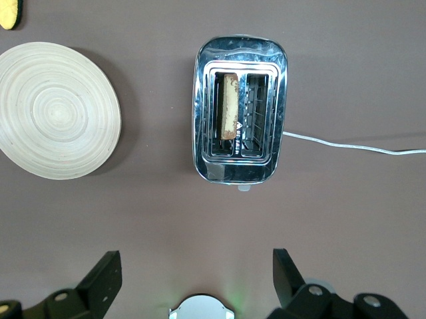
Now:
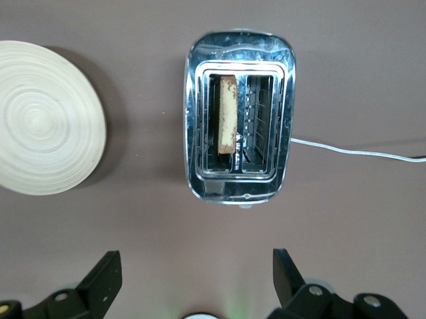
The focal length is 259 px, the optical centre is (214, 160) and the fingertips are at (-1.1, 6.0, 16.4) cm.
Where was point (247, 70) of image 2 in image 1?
[246, 69]
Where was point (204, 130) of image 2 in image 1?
[209, 119]
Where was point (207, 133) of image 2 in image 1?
[212, 122]
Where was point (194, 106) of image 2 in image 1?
[202, 99]
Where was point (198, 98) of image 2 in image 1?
[205, 92]
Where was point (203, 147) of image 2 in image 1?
[208, 134]
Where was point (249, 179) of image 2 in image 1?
[248, 162]
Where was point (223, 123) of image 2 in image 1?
[226, 112]
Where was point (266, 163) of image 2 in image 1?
[262, 150]
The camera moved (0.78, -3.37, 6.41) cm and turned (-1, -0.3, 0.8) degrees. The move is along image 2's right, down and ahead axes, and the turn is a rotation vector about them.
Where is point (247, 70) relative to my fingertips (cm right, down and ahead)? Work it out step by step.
Same point in image 1: (246, 69)
Lens distortion: small
With the camera's turn undone = (246, 69) rotated by (1, 0.3, -0.8) degrees = (246, 63)
Parallax in y = 63 - 70 = -7 px, too small to triangulate
Depth by eye ≈ 34.8 cm
Right of the camera = (x - centre x) · depth / focal length = (247 - 214) · 34.8 / 259 = 4.4 cm
Down from the camera = (y - centre y) · depth / focal length = (70 - 160) · 34.8 / 259 = -12.1 cm
From the fingertips = (right, down, depth) - fingertips = (4.4, -12.1, 34.8) - (-1.1, 6.0, 16.4) = (5.5, -18.1, 18.4) cm
If I closed now, would that point be between the fingertips? no
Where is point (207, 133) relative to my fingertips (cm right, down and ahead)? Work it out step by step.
Same point in image 1: (212, 122)
Lens distortion: small
With the camera's turn undone = (212, 122) rotated by (1, 0.3, -0.8) degrees = (213, 117)
Parallax in y = 117 - 133 = -16 px
Pixels from centre = 117 - 160 = -43 px
Depth = (focal length · move down - pixels from centre · move ahead) / parallax = (259 · (-3.37) - (-43) · 6.41) / (-16) = (-872.83 - (-275.63)) / (-16) = -597.2 / (-16) = 37.3 cm
Right of the camera = (x - centre x) · depth / focal length = (207 - 214) · 37.3 / 259 = -1.0 cm
Down from the camera = (y - centre y) · depth / focal length = (133 - 160) · 37.3 / 259 = -3.9 cm
From the fingertips = (right, down, depth) - fingertips = (-1.0, -3.9, 37.3) - (-1.1, 6.0, 16.4) = (0.1, -9.9, 20.9) cm
If I closed now, would that point be between the fingertips? no
